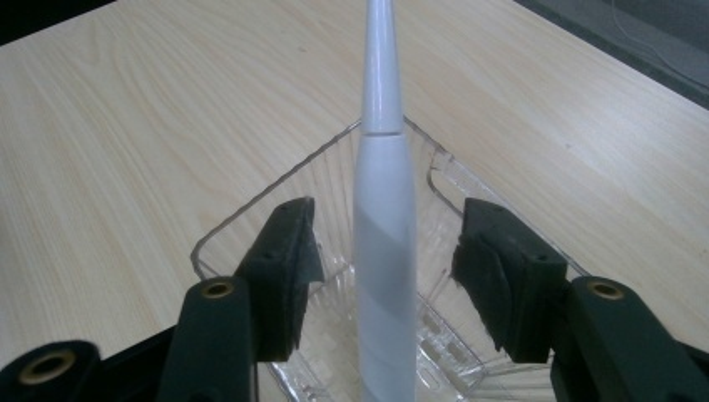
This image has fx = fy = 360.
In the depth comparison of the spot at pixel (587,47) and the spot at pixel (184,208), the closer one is the spot at pixel (184,208).
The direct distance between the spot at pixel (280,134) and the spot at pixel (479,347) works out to 20.0 centimeters.
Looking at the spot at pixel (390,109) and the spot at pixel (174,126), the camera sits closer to the spot at pixel (390,109).
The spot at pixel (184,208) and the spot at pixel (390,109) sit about 19.3 centimeters from each other.
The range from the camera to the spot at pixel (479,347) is 20.3 centimeters.
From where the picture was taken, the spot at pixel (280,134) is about 28.0 centimeters away.
